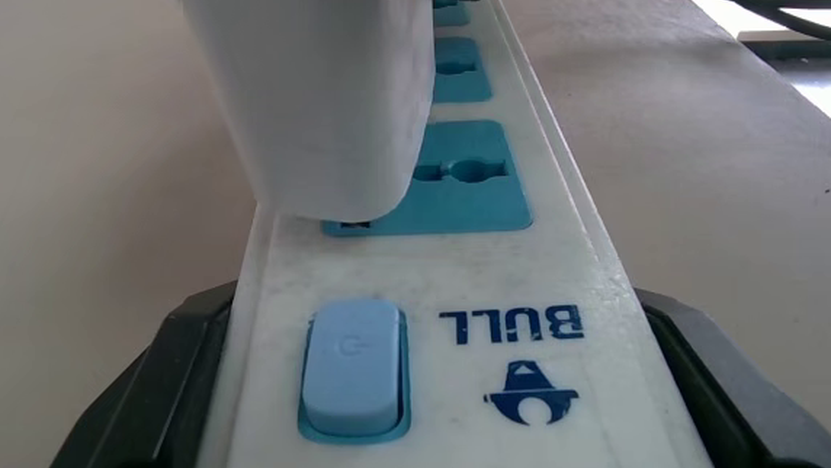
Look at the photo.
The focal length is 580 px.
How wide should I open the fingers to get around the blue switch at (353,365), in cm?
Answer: roughly 1.2 centimetres
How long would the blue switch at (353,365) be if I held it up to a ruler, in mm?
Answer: roughly 18 millimetres
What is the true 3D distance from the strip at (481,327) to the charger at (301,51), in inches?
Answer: roughly 1.6 inches
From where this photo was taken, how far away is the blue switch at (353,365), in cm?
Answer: roughly 6.7 centimetres
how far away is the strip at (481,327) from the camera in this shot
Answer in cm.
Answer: roughly 7.3 centimetres
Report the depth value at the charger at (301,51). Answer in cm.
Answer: roughly 6.0 centimetres
